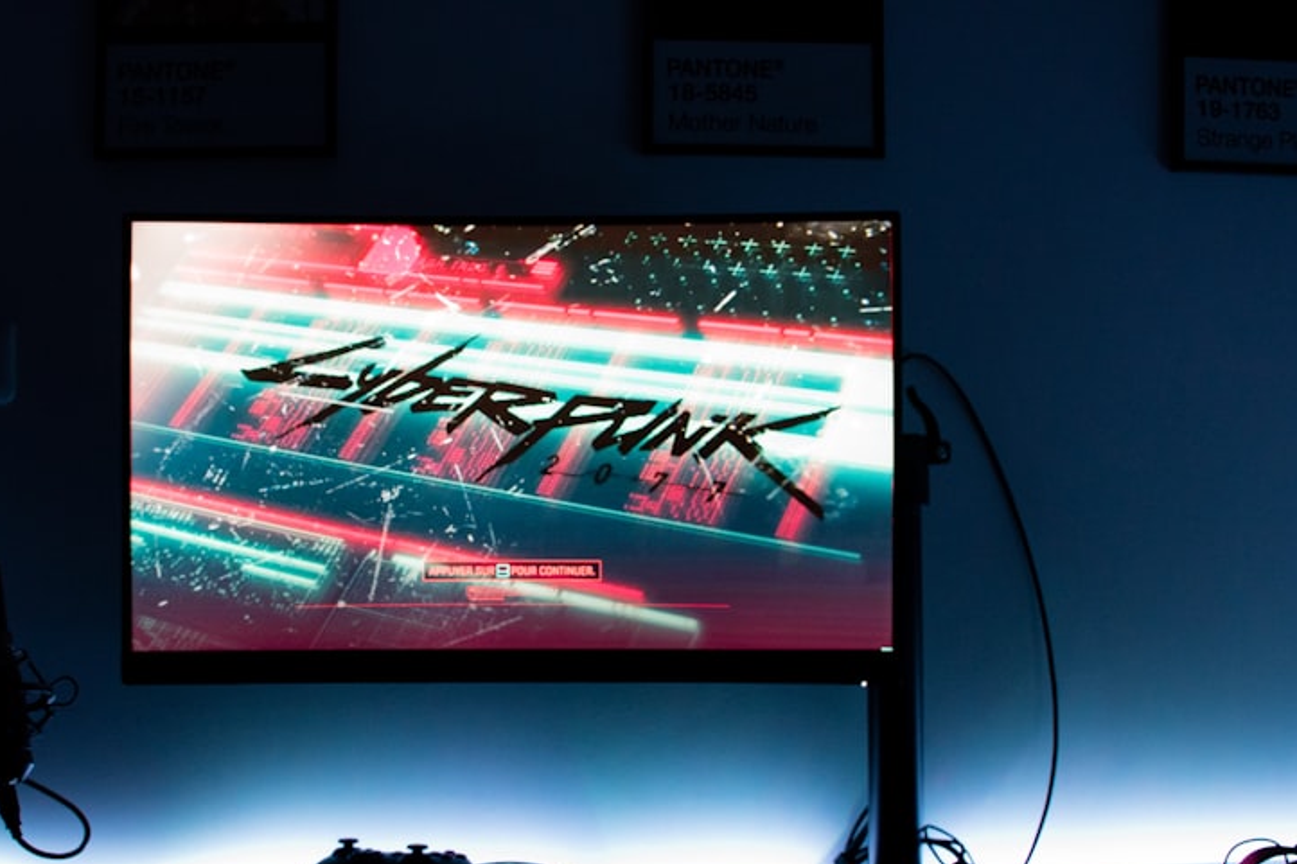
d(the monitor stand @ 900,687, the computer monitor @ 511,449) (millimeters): 366
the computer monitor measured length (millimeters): 599
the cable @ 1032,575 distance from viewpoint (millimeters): 1191
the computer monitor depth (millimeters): 1035
